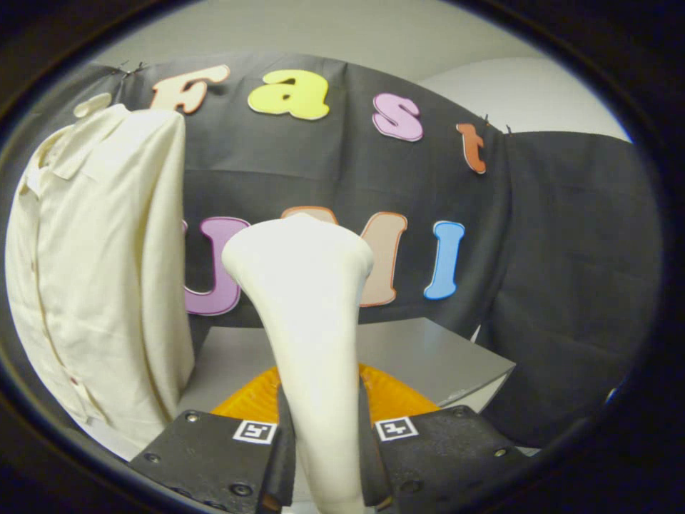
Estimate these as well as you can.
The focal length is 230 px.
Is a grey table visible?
Yes.
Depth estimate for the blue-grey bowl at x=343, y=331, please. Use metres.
This image doesn't seem to have a blue-grey bowl in it.
